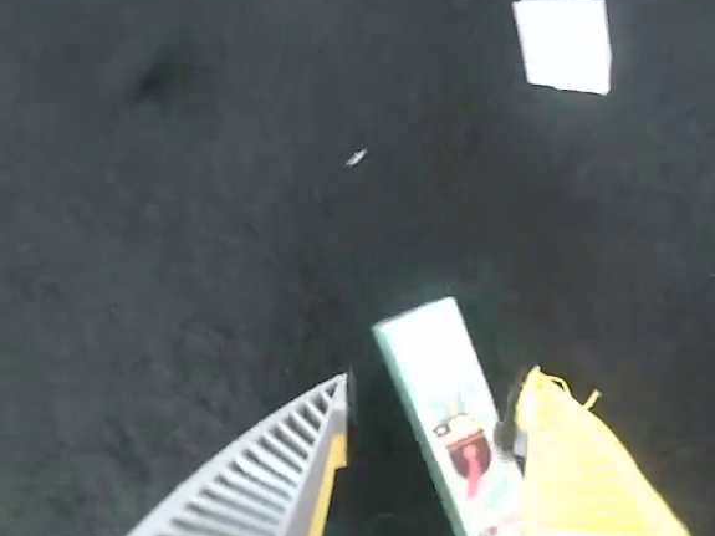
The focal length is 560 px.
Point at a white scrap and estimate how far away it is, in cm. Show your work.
Pixel: (566, 42)
Opposite edges: (521, 49), (609, 41)
Span in pixels = sqrt((609 - 521)^2 + (49 - 41)^2) = 88 px
Real span: about 2.4 cm
Depth = focal length * real span / span in pixels = 560 * 2.4 / 88 = 15.3 cm
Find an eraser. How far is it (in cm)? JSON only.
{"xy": [455, 439], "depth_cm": 12.8}
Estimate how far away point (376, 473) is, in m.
0.138
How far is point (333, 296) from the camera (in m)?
0.137
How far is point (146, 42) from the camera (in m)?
0.132
